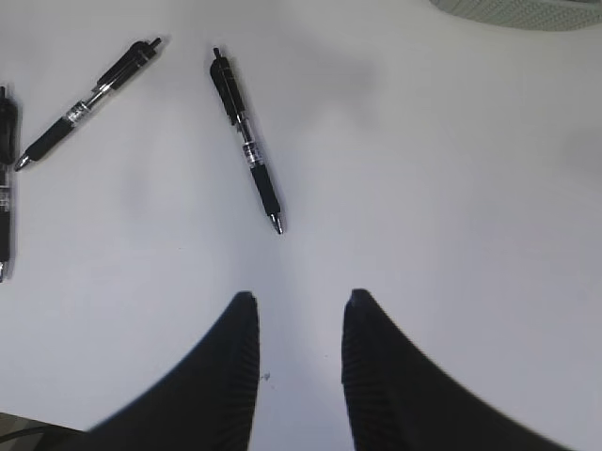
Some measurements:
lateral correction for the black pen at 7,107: left by 8.4 inches
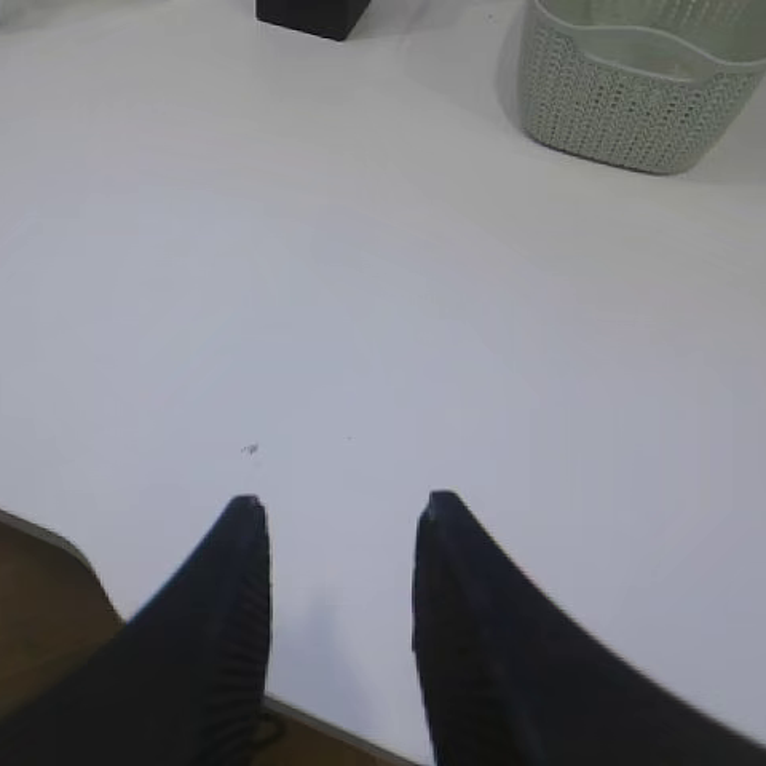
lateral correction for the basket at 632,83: right by 7.1 inches
